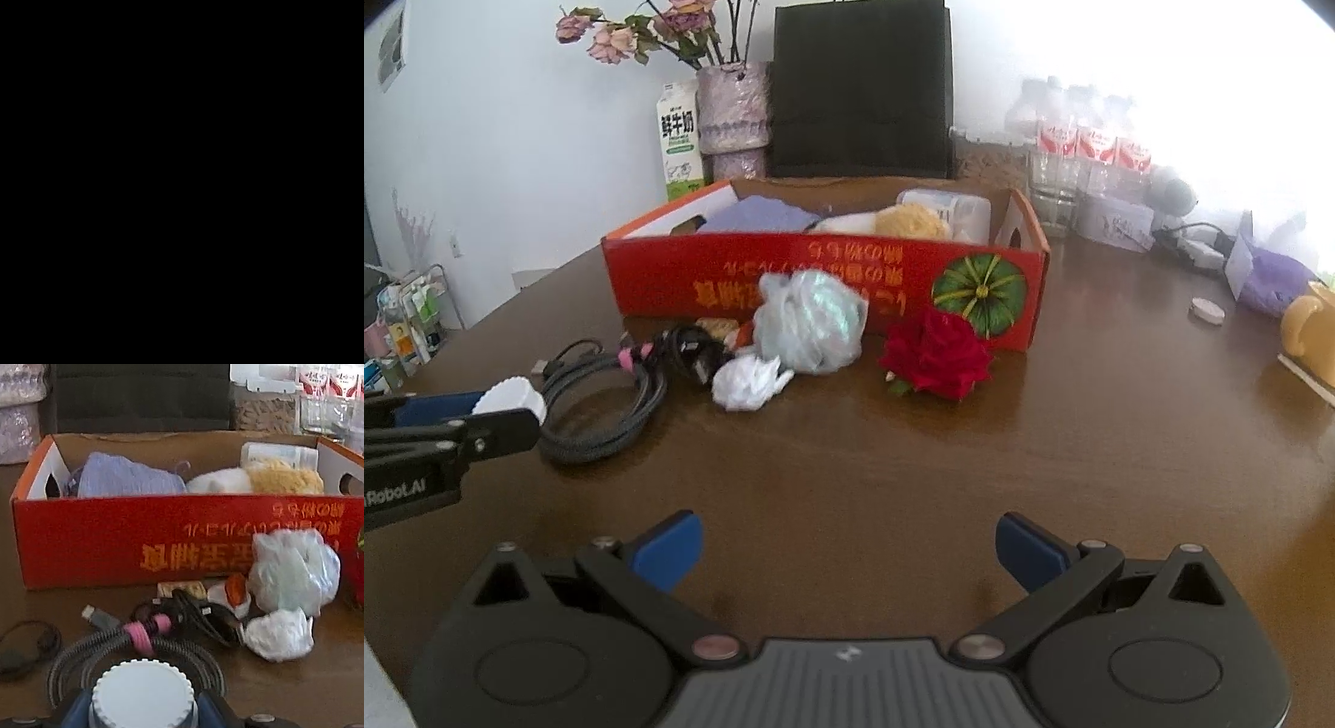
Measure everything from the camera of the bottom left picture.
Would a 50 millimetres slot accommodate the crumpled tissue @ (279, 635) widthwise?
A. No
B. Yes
B
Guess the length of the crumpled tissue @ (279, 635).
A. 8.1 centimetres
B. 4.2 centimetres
B
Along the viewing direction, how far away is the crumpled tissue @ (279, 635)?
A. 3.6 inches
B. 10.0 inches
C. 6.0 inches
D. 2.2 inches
B
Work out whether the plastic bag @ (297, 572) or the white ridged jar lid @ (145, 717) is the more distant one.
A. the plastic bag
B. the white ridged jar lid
A
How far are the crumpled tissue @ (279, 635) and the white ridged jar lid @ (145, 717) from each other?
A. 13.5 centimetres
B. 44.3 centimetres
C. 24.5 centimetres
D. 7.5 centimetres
A
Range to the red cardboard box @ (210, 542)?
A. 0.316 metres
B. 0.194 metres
A
